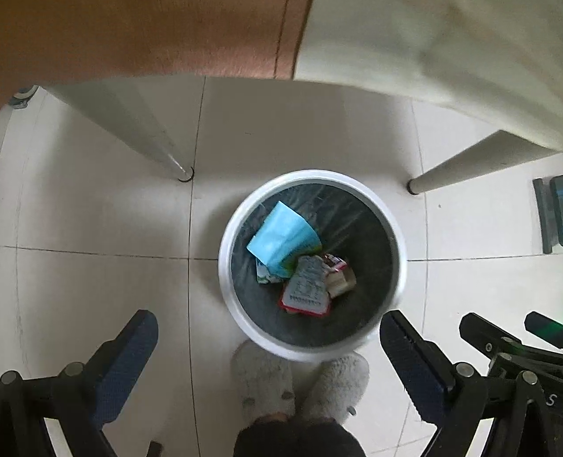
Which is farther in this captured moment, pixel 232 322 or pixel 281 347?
pixel 232 322

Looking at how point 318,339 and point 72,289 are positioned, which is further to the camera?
point 72,289

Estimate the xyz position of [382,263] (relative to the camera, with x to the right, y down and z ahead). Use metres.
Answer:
(0.135, 0.047, 0.343)

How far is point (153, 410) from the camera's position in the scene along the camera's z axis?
464 millimetres

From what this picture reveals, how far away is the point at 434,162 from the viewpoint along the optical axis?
57.3cm

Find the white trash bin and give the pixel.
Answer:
[399,260]

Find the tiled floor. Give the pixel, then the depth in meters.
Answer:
[98,216], 0.486 meters

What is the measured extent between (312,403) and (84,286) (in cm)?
54.9

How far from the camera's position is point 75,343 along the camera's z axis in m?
0.456

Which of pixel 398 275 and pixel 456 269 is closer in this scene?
pixel 398 275

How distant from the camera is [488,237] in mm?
579

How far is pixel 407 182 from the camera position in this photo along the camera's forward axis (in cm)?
56.1

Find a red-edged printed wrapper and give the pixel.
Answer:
[305,286]

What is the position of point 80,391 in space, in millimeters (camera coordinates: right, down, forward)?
(-60, 50, 54)

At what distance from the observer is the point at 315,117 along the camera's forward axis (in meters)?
0.548

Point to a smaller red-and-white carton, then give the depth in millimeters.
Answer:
[340,275], 396 millimeters

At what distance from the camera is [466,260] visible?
0.567 meters

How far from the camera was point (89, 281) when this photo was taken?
1.553 feet

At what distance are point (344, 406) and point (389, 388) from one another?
141 millimetres

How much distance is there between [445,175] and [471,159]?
0.272 ft

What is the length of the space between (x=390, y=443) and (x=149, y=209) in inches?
32.95

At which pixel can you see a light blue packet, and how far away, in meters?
(280,233), 0.347 meters
